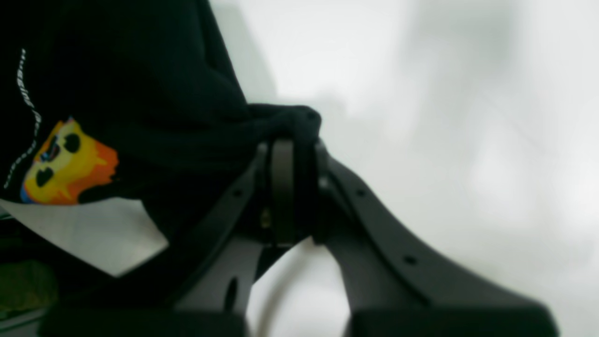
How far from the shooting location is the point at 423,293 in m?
0.05

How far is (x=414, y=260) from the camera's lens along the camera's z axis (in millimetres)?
58

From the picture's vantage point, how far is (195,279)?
54 mm

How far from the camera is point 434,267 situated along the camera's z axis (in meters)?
0.06
